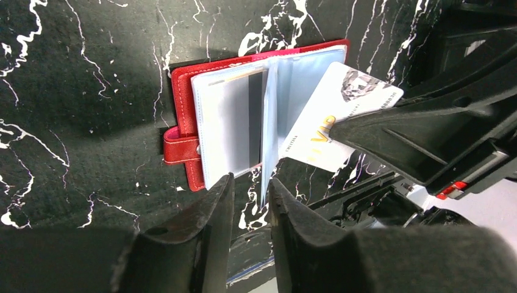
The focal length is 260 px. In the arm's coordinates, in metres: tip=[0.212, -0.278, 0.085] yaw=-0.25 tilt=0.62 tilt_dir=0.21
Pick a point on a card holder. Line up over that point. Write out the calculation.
Card holder: pixel (185, 152)
Going straight down, the gripper lands at: (205, 132)
Error right in the image ≈ -0.017 m
Error up in the image ≈ -0.011 m
Image right, in the arm's axes = (cos(yaw), sin(yaw)) = (cos(-0.25), sin(-0.25)) = (0.969, -0.247)
Image up, in the arm's axes = (-sin(yaw), cos(yaw)) = (0.247, 0.969)
Move = error right * image right + error up * image up = -0.017 * (0.969, -0.247) + (-0.011) * (0.247, 0.969) = (-0.019, -0.006) m
Target = tip + move = (0.212, -0.278) + (-0.019, -0.006) = (0.193, -0.284) m
Distance to move = sqrt((-0.019)^2 + (-0.006)^2) = 0.01992 m
Lined up before the move (within 0.02 m)? 0.01992 < 0.02, so yes
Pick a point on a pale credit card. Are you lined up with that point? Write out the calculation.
Pale credit card: pixel (350, 94)
Going straight down, the gripper lands at: (205, 132)
Error right in the image ≈ 0.085 m
Error up in the image ≈ 0.030 m
Image right, in the arm's axes = (cos(yaw), sin(yaw)) = (cos(-0.25), sin(-0.25)) = (0.969, -0.247)
Image up, in the arm's axes = (-sin(yaw), cos(yaw)) = (0.247, 0.969)
Move = error right * image right + error up * image up = 0.085 * (0.969, -0.247) + 0.030 * (0.247, 0.969) = (0.090, 0.008) m
Target = tip + move = (0.212, -0.278) + (0.090, 0.008) = (0.302, -0.270) m
Distance to move = sqrt(0.090^2 + 0.008^2) = 0.090 m
Lined up (within 0.02 m)? 0.090 >= 0.02, so no
